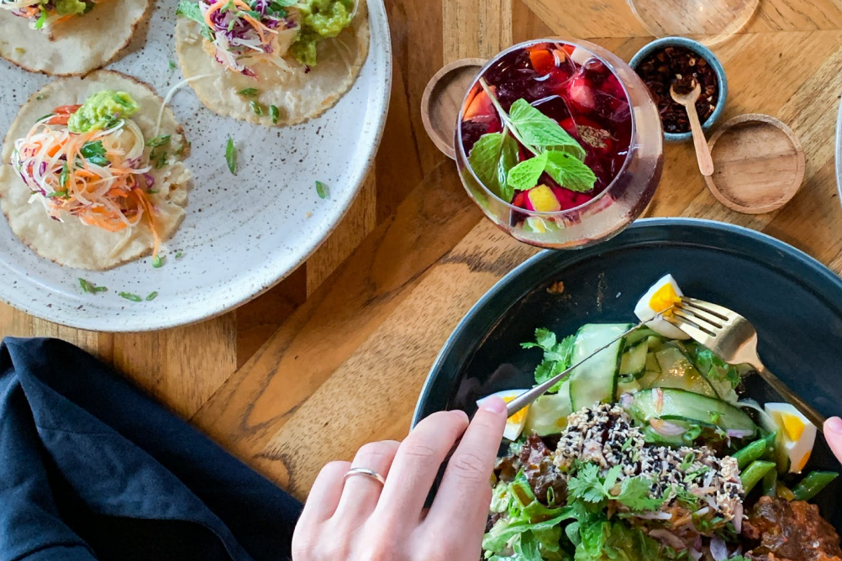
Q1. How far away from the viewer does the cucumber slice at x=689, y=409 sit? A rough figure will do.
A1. 43 cm

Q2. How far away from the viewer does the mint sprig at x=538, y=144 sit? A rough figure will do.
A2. 39 cm

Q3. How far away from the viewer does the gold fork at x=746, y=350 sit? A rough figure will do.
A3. 43 cm

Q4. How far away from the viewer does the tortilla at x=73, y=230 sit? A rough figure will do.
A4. 52 cm

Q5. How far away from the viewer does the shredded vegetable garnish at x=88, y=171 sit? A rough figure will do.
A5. 50 cm

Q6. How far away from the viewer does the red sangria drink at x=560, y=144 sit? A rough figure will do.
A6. 39 cm

